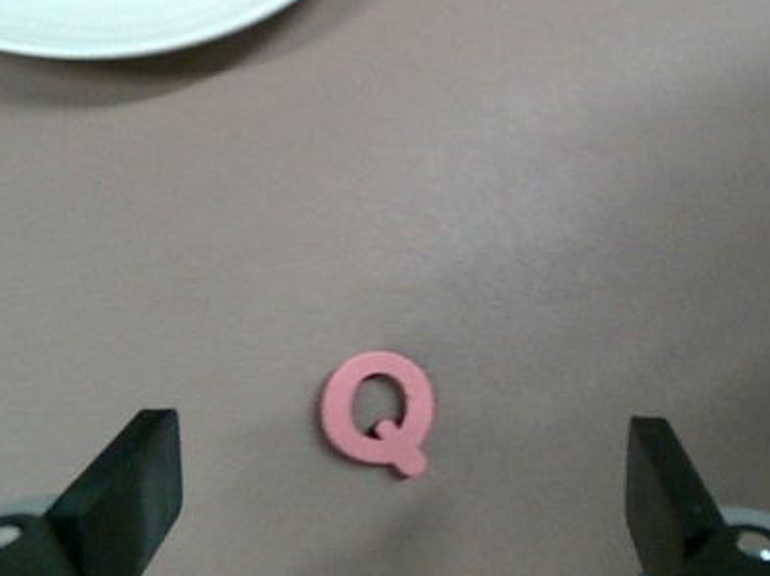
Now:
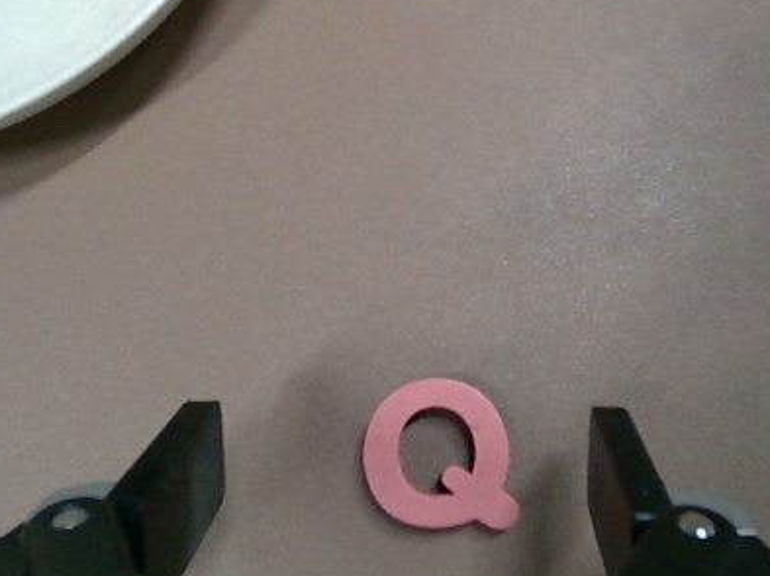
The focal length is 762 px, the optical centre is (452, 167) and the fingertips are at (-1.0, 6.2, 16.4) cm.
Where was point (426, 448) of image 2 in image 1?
[370, 401]
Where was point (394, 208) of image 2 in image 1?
[396, 217]
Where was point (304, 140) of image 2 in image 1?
[343, 140]
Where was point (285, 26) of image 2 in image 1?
[354, 44]
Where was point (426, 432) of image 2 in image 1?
[374, 389]
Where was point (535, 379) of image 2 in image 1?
[463, 375]
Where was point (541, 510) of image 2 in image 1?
[443, 467]
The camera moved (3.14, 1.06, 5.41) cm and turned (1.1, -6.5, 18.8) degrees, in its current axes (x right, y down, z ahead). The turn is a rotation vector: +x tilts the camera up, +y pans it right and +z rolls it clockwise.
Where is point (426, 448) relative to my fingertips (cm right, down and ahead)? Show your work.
Match in image 1: (370, 401)
Lens distortion: small
With the camera's turn undone = (370, 401) rotated by (-1.1, 6.5, -18.8) degrees = (538, 417)
Shift in x = 538 - 426 = 112 px
Pixels from centre = 538 - 452 = 86 px
Depth = (focal length * move right - pixels from centre * move ahead) / shift = (762 * 3.14 - 86 * 5.41) / 112 = (2392.68 - 465.26) / 112 = 1927.42 / 112 = 17.2 cm
Right of the camera = (x - centre x) * depth / focal length = (426 - 452) * 17.2 / 762 = -0.6 cm
Down from the camera = (y - centre y) * depth / focal length = (448 - 167) * 17.2 / 762 = 6.3 cm
Offset = (right, down, depth) - fingertips = (-0.6, 6.3, 17.2) - (-1.0, 6.2, 16.4) = (0.4, 0.1, 0.8) cm
Is that point where the fingertips would close? maybe
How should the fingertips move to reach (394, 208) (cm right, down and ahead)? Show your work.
Match in image 1: (396, 217)
Lens distortion: small
With the camera's turn undone = (396, 217) rotated by (-1.1, 6.5, -18.8) degrees = (503, 233)
Shift in x = 503 - 394 = 109 px
Pixels from centre = 503 - 452 = 51 px
Depth = (focal length * move right - pixels from centre * move ahead) / shift = (762 * 3.14 - 51 * 5.41) / 109 = (2392.68 - 275.91) / 109 = 2116.77 / 109 = 19.4 cm
Right of the camera = (x - centre x) * depth / focal length = (394 - 452) * 19.4 / 762 = -1.5 cm
Down from the camera = (y - centre y) * depth / focal length = (208 - 167) * 19.4 / 762 = 1.0 cm
Offset = (right, down, depth) - fingertips = (-1.5, 1.0, 19.4) - (-1.0, 6.2, 16.4) = (-0.5, -5.2, 3.0) cm
Is that point where the fingertips would close? no
